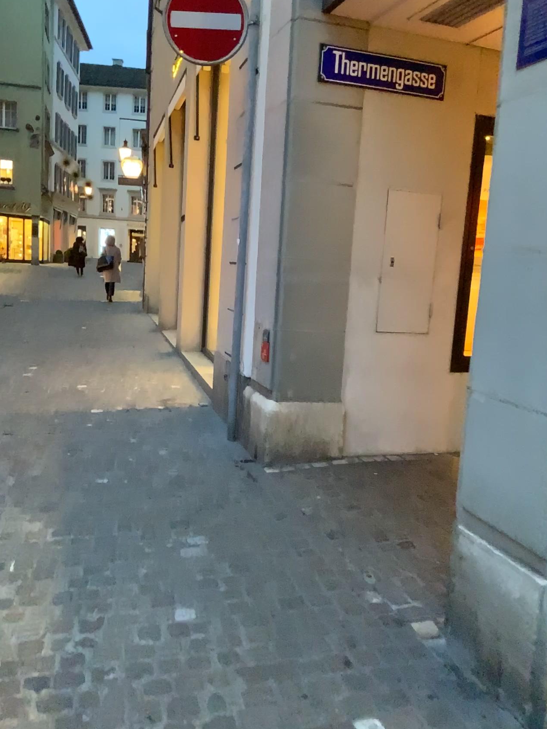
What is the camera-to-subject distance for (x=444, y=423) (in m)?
4.64

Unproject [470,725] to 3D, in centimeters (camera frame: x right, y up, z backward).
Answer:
(55, -101, -194)

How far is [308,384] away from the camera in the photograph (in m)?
4.30

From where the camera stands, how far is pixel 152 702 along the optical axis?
78.6 inches

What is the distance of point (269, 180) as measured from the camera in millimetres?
4166

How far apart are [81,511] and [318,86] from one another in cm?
272

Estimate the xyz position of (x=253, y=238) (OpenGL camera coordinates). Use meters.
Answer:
(-0.13, 0.83, -4.53)

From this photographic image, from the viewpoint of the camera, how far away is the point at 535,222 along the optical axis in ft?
6.25

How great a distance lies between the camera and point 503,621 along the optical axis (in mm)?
2045

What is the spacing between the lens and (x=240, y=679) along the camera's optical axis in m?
2.12

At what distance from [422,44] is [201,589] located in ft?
11.2

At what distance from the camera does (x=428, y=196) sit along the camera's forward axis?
172 inches

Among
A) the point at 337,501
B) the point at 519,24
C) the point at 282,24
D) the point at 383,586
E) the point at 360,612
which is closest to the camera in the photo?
the point at 519,24

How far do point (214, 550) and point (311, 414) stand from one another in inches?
56.8

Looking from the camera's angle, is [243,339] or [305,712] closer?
[305,712]

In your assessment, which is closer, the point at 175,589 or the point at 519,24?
the point at 519,24

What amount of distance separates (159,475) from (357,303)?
1.59 meters

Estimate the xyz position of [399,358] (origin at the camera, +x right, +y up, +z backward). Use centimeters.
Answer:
(82, 4, -446)

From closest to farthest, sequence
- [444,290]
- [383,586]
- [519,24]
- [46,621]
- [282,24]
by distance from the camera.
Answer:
[519,24]
[46,621]
[383,586]
[282,24]
[444,290]

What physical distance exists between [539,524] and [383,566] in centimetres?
112

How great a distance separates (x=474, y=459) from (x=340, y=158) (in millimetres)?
2460

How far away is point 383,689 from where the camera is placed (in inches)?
82.7

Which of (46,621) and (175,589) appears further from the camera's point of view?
(175,589)
